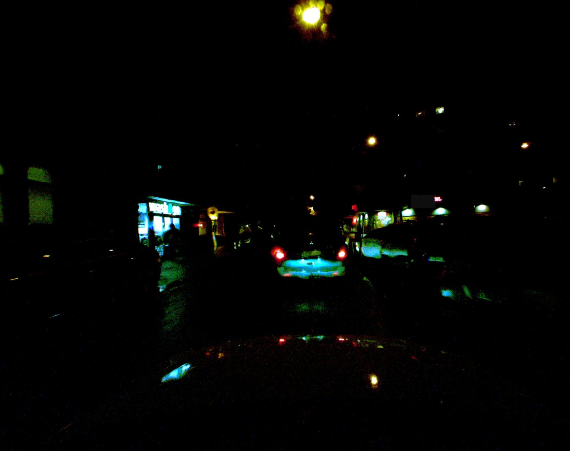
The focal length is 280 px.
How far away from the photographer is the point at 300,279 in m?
7.00

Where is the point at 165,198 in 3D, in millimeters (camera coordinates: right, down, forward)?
(-5573, -1231, 13763)

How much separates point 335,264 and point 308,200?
1719 millimetres

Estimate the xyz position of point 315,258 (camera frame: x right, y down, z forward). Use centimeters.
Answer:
(80, 83, 697)

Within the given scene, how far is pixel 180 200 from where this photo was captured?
15068 millimetres

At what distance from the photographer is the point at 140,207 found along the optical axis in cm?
1367

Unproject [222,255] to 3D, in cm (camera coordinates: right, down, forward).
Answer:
(-374, 183, 1756)

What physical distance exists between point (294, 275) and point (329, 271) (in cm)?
89

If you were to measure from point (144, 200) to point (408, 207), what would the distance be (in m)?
33.2

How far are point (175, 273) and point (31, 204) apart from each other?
444 centimetres

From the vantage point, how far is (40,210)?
369 inches

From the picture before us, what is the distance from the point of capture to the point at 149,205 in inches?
539

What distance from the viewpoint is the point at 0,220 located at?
8323 mm

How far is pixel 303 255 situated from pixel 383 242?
3.44m

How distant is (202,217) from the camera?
2071 cm

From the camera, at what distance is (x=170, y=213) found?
54.0 ft

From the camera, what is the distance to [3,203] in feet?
27.5
